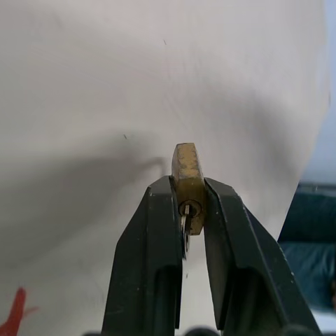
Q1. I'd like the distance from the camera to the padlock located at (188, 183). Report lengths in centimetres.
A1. 9.0 centimeters

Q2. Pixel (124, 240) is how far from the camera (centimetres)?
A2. 6.8 centimeters

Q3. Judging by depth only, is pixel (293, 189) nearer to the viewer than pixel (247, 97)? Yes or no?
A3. No

